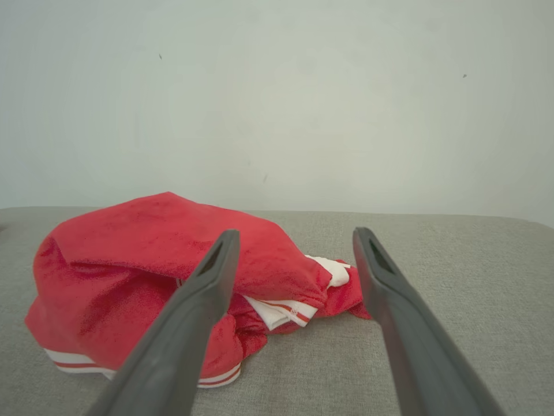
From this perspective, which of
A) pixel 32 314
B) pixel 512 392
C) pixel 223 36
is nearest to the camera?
pixel 512 392

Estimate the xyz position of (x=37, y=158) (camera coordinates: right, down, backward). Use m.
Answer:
(-0.567, -0.116, -0.724)

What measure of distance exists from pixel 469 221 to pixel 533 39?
0.34 meters

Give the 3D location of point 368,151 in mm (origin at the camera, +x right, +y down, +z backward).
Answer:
(186, -116, -566)

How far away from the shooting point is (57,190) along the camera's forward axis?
0.75m

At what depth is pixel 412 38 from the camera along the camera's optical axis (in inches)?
19.02

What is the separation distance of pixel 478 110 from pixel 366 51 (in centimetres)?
23.4

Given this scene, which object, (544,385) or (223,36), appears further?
(223,36)

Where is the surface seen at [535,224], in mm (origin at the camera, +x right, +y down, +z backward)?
(417, 24, -405)

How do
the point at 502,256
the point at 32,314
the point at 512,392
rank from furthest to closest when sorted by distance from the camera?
the point at 502,256 → the point at 32,314 → the point at 512,392

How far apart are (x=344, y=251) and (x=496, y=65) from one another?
17.80 inches

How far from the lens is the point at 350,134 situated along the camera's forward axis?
561 millimetres

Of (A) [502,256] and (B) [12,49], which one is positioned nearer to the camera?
(A) [502,256]

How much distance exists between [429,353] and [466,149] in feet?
1.95

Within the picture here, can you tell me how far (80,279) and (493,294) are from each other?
1.105 ft

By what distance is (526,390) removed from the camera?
16.7 cm

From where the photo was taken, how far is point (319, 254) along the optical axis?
329 mm

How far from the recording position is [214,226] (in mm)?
204

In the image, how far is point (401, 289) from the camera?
7.7 cm

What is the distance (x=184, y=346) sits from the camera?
2.62 inches

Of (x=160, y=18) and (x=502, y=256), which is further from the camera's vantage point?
(x=160, y=18)

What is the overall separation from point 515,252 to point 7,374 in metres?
0.52

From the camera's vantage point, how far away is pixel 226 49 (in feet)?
1.81
